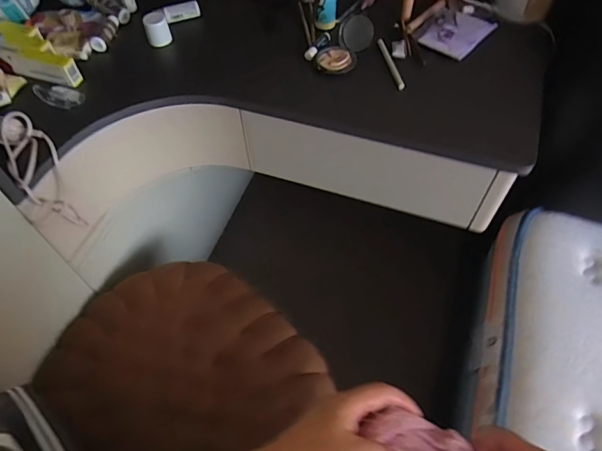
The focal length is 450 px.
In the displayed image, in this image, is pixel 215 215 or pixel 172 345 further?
pixel 215 215

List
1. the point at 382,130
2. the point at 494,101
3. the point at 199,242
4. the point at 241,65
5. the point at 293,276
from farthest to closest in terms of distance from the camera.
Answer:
the point at 293,276, the point at 199,242, the point at 241,65, the point at 382,130, the point at 494,101

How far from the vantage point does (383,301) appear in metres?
1.380

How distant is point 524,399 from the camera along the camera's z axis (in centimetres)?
73.7

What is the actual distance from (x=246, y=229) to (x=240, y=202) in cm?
9.7

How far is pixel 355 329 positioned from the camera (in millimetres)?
1460

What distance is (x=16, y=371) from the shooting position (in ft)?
2.352

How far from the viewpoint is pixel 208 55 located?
889 mm

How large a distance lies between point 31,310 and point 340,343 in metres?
0.988

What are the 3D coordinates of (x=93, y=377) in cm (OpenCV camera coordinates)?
(-35.5, 26.1, 76.5)

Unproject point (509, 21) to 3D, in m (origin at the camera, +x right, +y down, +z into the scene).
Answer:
(0.383, -0.376, 0.824)

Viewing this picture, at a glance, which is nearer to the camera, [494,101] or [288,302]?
[494,101]

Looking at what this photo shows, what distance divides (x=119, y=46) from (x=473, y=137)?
668 millimetres

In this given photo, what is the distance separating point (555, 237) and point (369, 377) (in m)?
0.818

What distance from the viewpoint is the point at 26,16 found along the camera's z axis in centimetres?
86.1

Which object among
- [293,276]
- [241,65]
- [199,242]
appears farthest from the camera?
[293,276]

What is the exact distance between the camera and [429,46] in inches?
31.03

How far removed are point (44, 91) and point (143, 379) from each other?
514 mm

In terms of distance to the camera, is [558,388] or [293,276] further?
[293,276]

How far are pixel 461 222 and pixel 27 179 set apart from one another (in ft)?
2.292

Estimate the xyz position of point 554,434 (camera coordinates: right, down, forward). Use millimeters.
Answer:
(397, 327, 701)

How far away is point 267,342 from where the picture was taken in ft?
2.714

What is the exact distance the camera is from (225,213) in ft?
4.640
